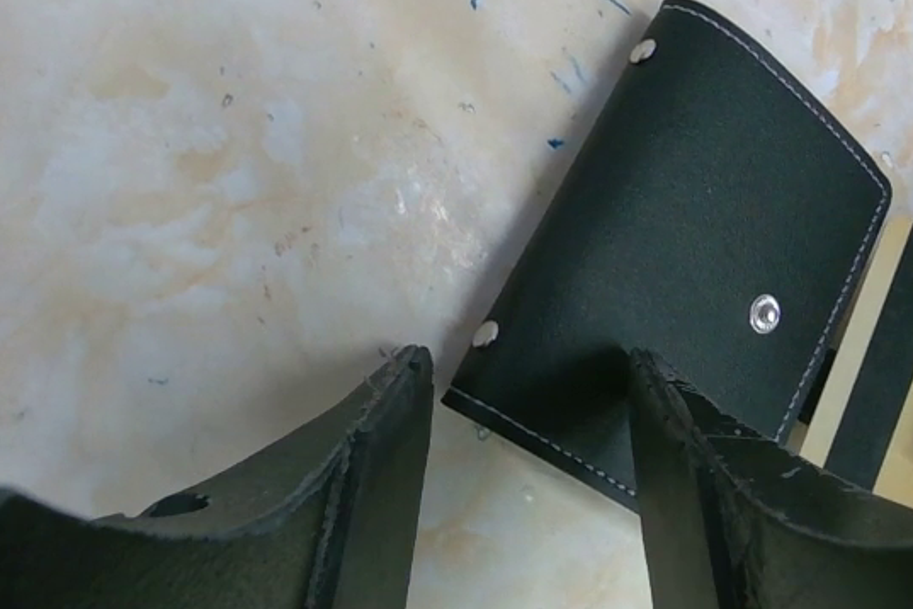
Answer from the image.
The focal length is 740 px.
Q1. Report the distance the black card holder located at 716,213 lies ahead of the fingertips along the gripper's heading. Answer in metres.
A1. 0.034 metres

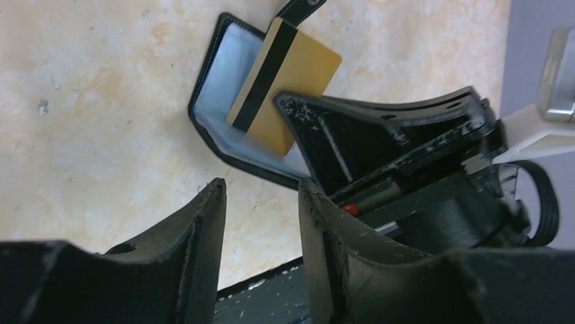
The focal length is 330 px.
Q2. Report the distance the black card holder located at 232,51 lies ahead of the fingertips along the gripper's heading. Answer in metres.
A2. 0.126 metres

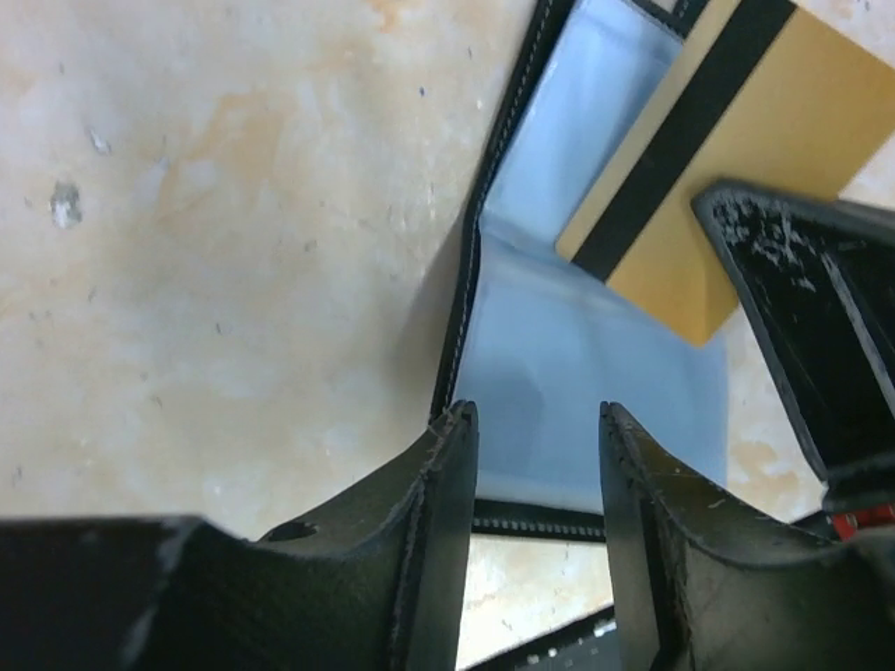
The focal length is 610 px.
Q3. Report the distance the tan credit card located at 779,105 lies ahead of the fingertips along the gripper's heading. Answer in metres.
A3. 0.056 metres

